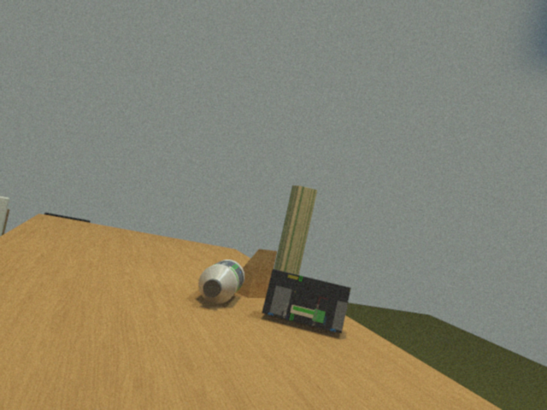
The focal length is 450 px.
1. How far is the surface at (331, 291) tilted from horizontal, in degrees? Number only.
78
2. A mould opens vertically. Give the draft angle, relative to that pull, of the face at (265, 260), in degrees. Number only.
0
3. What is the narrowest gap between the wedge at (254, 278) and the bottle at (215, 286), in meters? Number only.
0.017
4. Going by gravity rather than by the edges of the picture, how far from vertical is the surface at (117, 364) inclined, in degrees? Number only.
90
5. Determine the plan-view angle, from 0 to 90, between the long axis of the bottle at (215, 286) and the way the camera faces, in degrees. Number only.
5
